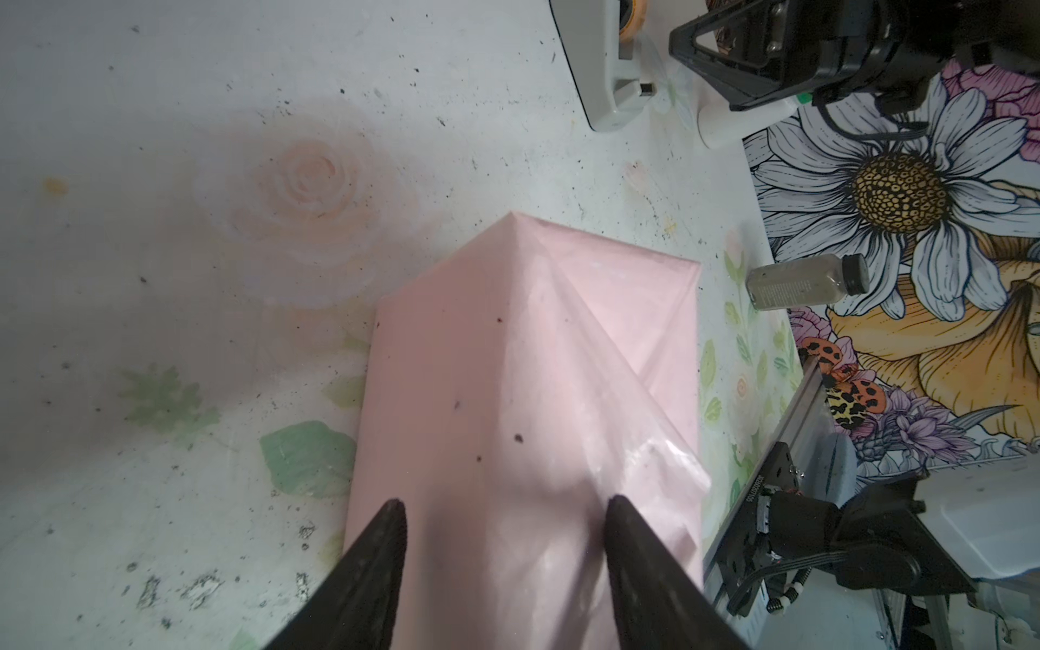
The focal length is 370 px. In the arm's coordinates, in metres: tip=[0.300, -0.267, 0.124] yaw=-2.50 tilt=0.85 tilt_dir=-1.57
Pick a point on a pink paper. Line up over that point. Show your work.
Pink paper: at (528, 411)
Spot straight below the gripper: (503, 523)
Offset right in the image ≈ -0.003 m
Offset up in the image ≈ 0.027 m
Image right, in the arm's axes = (cos(yaw), sin(yaw)) = (cos(-2.50), sin(-2.50)) = (-0.801, -0.598)
Image up, in the arm's axes = (-sin(yaw), cos(yaw)) = (0.598, -0.801)
Move = offset right × image right + offset up × image up = -0.003 × (-0.801, -0.598) + 0.027 × (0.598, -0.801) = (0.019, -0.020) m
Goal = tip + move = (0.300, -0.267) + (0.019, -0.020) = (0.319, -0.287) m
Length of the move = √(0.019² + (-0.020)²) = 0.028 m
Lined up before moving (within 0.02 m)? 0.028 ≥ 0.02, so no
